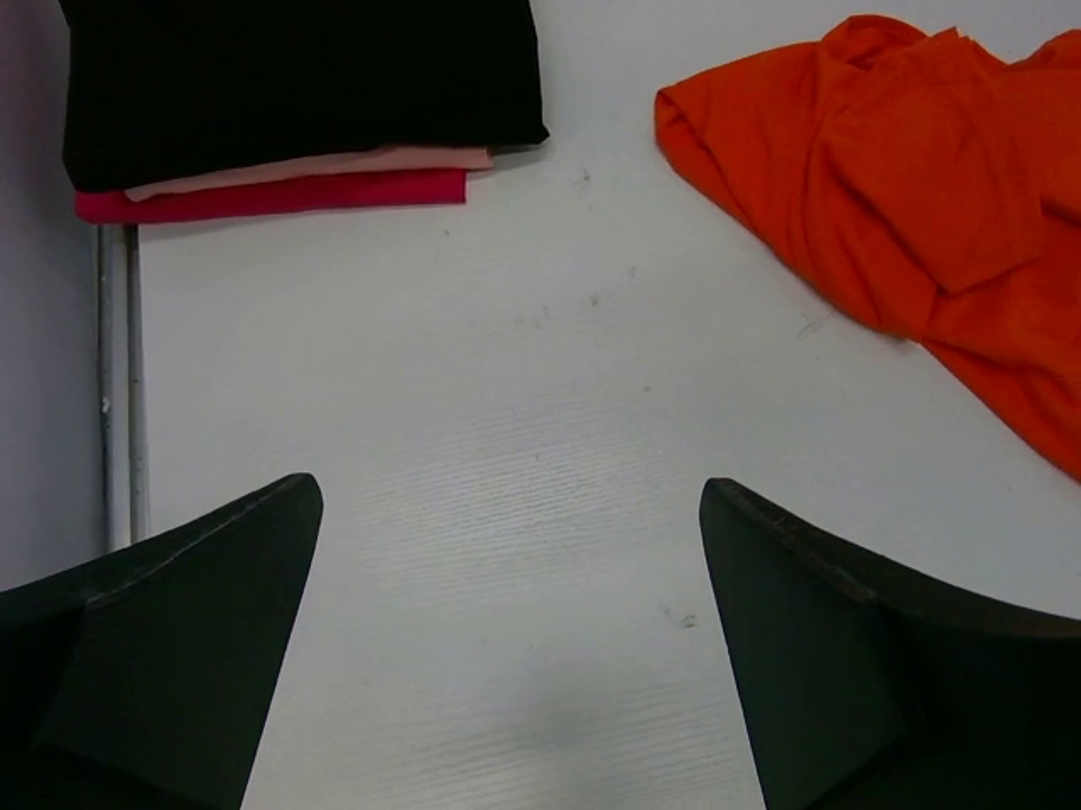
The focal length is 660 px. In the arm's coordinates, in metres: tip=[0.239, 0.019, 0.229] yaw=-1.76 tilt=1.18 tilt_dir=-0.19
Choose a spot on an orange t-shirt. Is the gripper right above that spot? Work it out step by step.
Orange t-shirt: pixel (899, 161)
Spot straight below the gripper: (529, 564)
Error right in the picture ≈ 0.209 m
Error up in the picture ≈ 0.219 m
Picture right, in the arm's axes = (cos(yaw), sin(yaw)) = (cos(-1.76), sin(-1.76)) = (-0.188, -0.982)
Picture up, in the arm's axes = (-sin(yaw), cos(yaw)) = (0.982, -0.188)
Move = error right × picture right + error up × picture up = 0.209 × (-0.188, -0.982) + 0.219 × (0.982, -0.188) = (0.176, -0.246) m
Goal = tip + move = (0.239, 0.019) + (0.176, -0.246) = (0.415, -0.227) m
Distance to move = √(0.176² + (-0.246)²) = 0.302 m
Lined up (within 0.02 m)? 0.302 ≥ 0.02, so no
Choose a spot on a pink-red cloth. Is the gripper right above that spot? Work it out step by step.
Pink-red cloth: pixel (433, 186)
Spot straight below the gripper: (529, 564)
Error right in the picture ≈ -0.060 m
Error up in the picture ≈ 0.228 m
Picture right, in the arm's axes = (cos(yaw), sin(yaw)) = (cos(-1.76), sin(-1.76)) = (-0.188, -0.982)
Picture up, in the arm's axes = (-sin(yaw), cos(yaw)) = (0.982, -0.188)
Move = error right × picture right + error up × picture up = -0.060 × (-0.188, -0.982) + 0.228 × (0.982, -0.188) = (0.235, 0.016) m
Goal = tip + move = (0.239, 0.019) + (0.235, 0.016) = (0.474, 0.035) m
Distance to move = √(0.235² + 0.016²) = 0.236 m
Lined up (within 0.02 m)? 0.236 ≥ 0.02, so no
